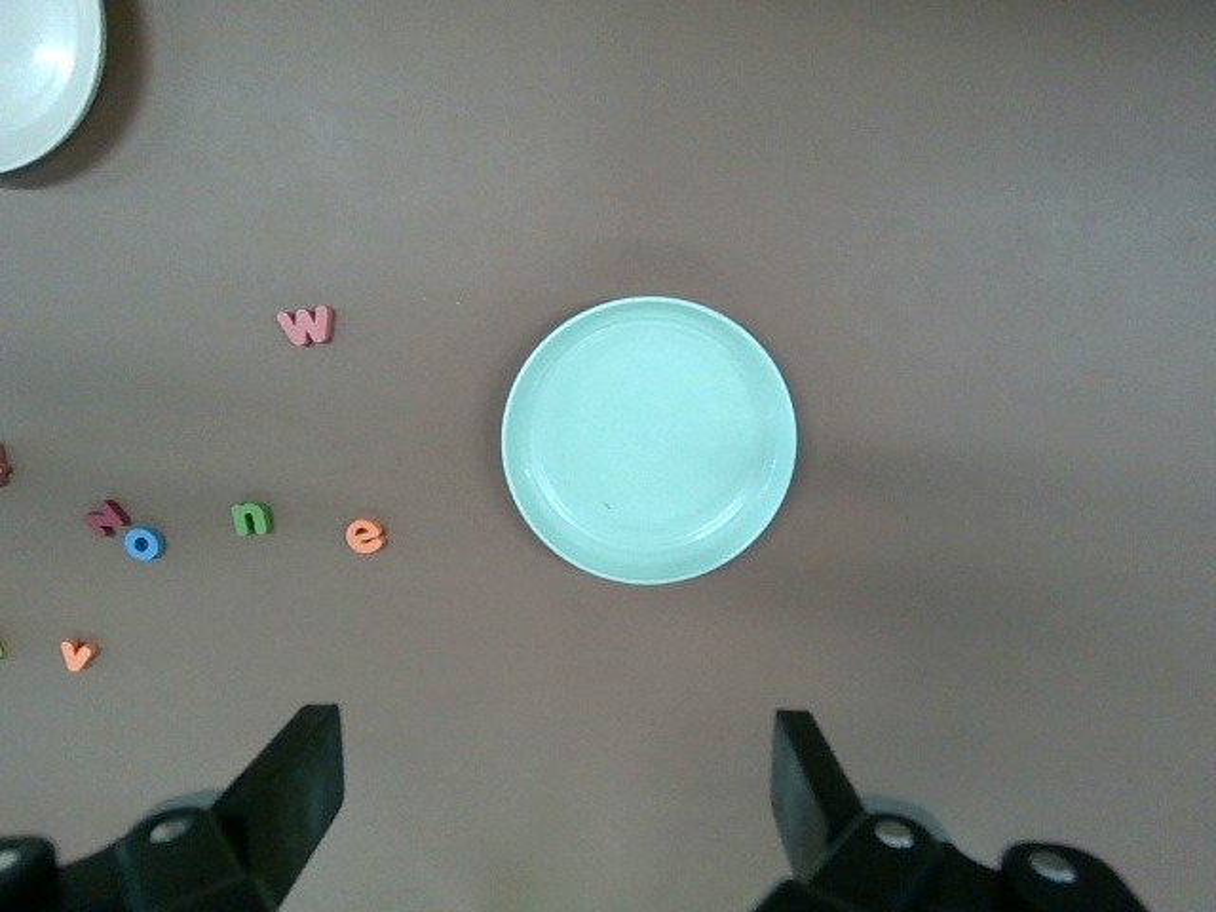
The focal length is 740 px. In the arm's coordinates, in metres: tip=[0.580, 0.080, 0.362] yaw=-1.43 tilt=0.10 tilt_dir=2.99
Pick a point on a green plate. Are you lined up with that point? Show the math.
Green plate: at (646, 436)
Where the gripper would land: (607, 436)
Error right in the picture: about 0.027 m
Error up in the picture: about 0.000 m
Picture right, in the arm's axes = (cos(yaw), sin(yaw)) = (cos(-1.43), sin(-1.43)) = (0.140, -0.990)
Picture up, in the arm's axes = (-sin(yaw), cos(yaw)) = (0.990, 0.140)
Move = error right * picture right + error up * picture up = 0.027 * (0.140, -0.990) + 0.000 * (0.990, 0.140) = (0.004, -0.027) m
Target = tip + move = (0.580, 0.080) + (0.004, -0.027) = (0.584, 0.053) m
Distance to move = sqrt(0.004^2 + (-0.027)^2) = 0.027 m
Lined up (within 0.02 m)? 0.027 >= 0.02, so no
